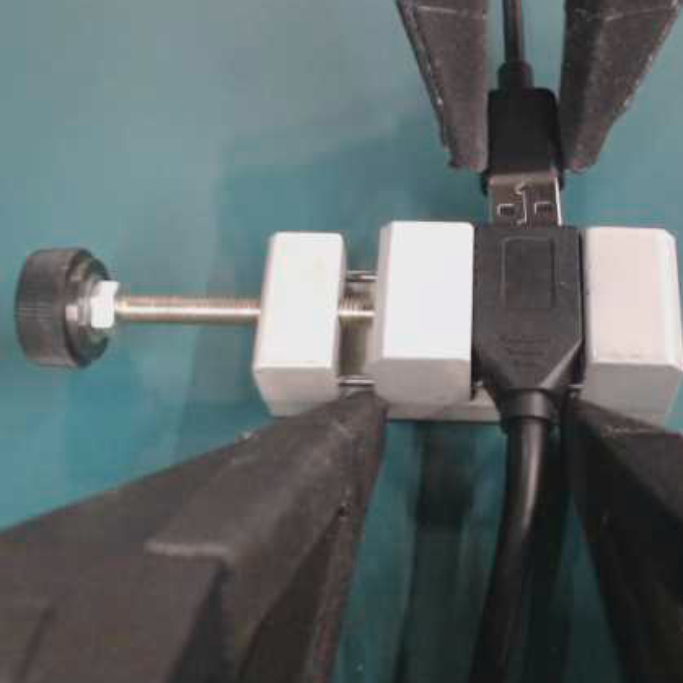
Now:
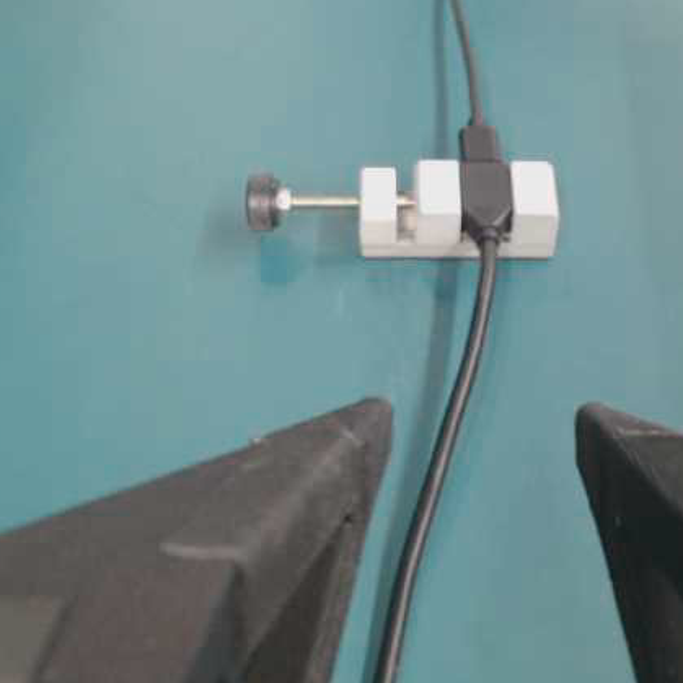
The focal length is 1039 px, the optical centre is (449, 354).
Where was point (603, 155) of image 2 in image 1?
out of view
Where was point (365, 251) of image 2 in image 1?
[275, 408]
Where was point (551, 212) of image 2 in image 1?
[668, 360]
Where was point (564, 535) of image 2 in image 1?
out of view
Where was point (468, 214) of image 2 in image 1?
[487, 359]
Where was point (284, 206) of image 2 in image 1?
[100, 321]
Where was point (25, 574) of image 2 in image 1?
on the gripper
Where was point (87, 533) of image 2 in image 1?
on the gripper
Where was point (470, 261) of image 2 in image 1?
[491, 422]
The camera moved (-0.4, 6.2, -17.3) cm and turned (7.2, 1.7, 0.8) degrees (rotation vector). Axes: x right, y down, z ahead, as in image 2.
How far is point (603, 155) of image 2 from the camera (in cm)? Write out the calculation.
In image 1: out of view, so can't triangulate
Depth by eye ~ 37.1 cm
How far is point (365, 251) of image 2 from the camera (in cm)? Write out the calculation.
In image 1: (275, 408)
Lens distortion: small
With the camera's turn undone = (275, 408) rotated by (-7.2, -1.7, -0.8) degrees = (242, 544)
Disparity in y = 544 - 251 = 293 px
Pixels from centre = 544 - 354 = 190 px
Depth = (focal length * move down - pixels from centre * move ahead) / disparity = (1039 * 6.2 - 190 * (-17.3)) / 293 = (6441.8 - (-3287)) / 293 = 9728.8 / 293 = 33.2 cm
